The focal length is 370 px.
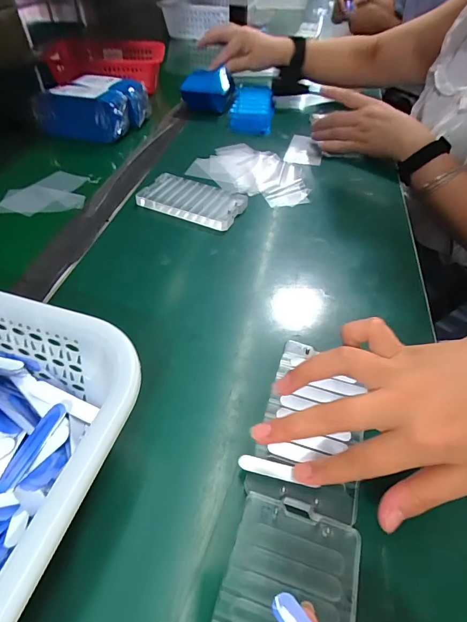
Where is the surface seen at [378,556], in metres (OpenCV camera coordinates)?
(0.085, 0.144, 0.217)

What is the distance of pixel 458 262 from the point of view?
0.610 m

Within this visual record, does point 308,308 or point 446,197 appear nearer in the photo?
point 308,308

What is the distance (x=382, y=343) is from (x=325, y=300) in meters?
0.136

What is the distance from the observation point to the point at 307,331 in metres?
0.333

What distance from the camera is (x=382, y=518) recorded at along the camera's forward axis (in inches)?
8.08

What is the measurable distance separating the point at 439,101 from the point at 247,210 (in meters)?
0.402

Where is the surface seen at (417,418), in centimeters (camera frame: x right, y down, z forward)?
(9.7, 5.7, 19.6)

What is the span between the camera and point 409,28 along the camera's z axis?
2.126ft

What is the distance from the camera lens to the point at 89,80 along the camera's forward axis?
23.00 inches

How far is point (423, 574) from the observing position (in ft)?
0.681

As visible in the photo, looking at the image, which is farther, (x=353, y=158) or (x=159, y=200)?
(x=353, y=158)

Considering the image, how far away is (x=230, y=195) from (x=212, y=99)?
0.279 meters

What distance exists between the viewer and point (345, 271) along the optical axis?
1.280 feet

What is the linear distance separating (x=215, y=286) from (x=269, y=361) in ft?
0.320

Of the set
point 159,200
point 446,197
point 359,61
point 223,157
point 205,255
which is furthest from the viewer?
point 359,61

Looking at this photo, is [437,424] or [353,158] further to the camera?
[353,158]

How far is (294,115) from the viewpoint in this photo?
0.672m

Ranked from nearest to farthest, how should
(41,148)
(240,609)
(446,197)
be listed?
1. (240,609)
2. (446,197)
3. (41,148)

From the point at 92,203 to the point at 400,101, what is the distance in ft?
3.371

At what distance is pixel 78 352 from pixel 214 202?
11.03 inches

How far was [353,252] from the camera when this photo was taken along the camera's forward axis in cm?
41.0

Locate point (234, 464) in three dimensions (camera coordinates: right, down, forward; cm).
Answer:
(0.1, 10.2, 24.6)
